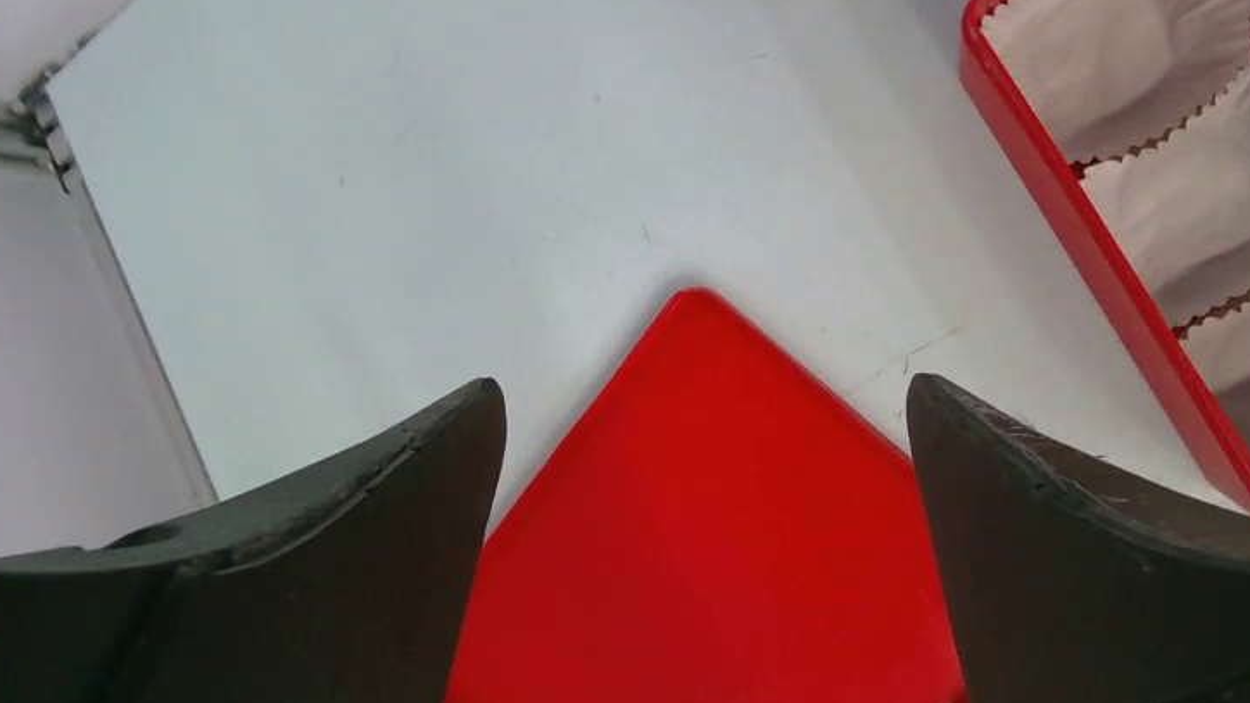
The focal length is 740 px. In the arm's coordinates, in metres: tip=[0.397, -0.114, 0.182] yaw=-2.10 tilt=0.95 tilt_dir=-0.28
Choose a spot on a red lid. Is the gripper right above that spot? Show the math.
Red lid: pixel (701, 541)
Where the gripper would land: (834, 352)
Error right in the picture ≈ -0.059 m
Error up in the picture ≈ -0.085 m
Picture right, in the arm's axes = (cos(yaw), sin(yaw)) = (cos(-2.10), sin(-2.10)) = (-0.505, -0.863)
Picture up, in the arm's axes = (-sin(yaw), cos(yaw)) = (0.863, -0.505)
Move = error right × picture right + error up × picture up = -0.059 × (-0.505, -0.863) + (-0.085) × (0.863, -0.505) = (-0.044, 0.094) m
Goal = tip + move = (0.397, -0.114) + (-0.044, 0.094) = (0.353, -0.020) m
Length of the move = √((-0.044)² + 0.094²) = 0.104 m
Lined up (within 0.02 m)? 0.104 ≥ 0.02, so no
